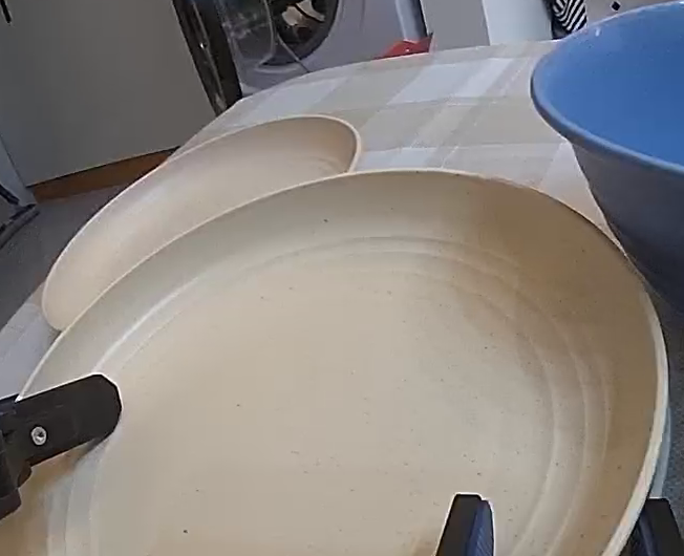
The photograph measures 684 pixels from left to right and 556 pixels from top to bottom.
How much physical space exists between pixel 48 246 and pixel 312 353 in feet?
6.54

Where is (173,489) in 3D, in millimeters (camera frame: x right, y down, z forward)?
(-54, 60, 182)

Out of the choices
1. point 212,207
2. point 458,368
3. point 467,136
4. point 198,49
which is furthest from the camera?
point 198,49

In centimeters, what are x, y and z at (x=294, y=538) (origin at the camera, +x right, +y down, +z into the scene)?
(-1.5, 6.5, 15.6)

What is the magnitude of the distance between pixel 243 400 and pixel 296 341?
0.03 meters

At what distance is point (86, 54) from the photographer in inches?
70.11

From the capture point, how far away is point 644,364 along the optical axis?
0.13 m

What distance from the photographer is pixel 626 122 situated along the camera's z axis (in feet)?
0.65

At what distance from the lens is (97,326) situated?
0.741 feet

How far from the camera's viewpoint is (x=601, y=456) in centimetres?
12.9

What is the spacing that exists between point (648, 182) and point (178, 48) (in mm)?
1694

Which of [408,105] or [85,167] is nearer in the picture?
[408,105]

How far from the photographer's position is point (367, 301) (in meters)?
0.21

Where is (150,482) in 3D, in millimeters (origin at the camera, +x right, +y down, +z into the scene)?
(-63, 59, 186)

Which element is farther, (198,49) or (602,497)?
(198,49)

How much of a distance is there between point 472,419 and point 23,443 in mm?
130

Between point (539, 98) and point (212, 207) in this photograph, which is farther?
point (212, 207)

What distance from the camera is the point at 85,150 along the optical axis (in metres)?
2.07

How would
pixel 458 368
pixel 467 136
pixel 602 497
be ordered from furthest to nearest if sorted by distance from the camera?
pixel 467 136, pixel 458 368, pixel 602 497

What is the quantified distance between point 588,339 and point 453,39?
1.17m

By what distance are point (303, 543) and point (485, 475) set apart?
0.05 metres

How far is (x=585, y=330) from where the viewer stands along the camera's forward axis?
15.7cm

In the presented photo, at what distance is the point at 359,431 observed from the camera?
0.17 m
